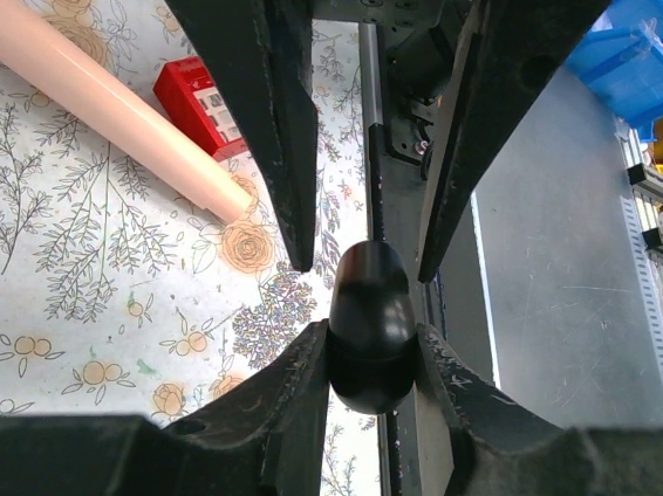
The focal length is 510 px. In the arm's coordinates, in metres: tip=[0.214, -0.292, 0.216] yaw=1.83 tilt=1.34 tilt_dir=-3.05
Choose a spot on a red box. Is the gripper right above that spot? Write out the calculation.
Red box: pixel (184, 82)
Going straight down, the gripper lands at: (371, 335)
Error right in the image: about -0.039 m
Error up in the image: about 0.205 m
Image right, in the arm's axes = (cos(yaw), sin(yaw)) = (cos(1.83), sin(1.83)) = (-0.256, 0.967)
Image up, in the arm's axes = (-sin(yaw), cos(yaw)) = (-0.967, -0.256)
Move = error right * image right + error up * image up = -0.039 * (-0.256, 0.967) + 0.205 * (-0.967, -0.256) = (-0.188, -0.090) m
New position = tip + move = (0.214, -0.292) + (-0.188, -0.090) = (0.026, -0.382) m
Distance to move = sqrt((-0.188)^2 + (-0.090)^2) = 0.208 m
Lined up (within 0.02 m)? 0.208 >= 0.02, so no
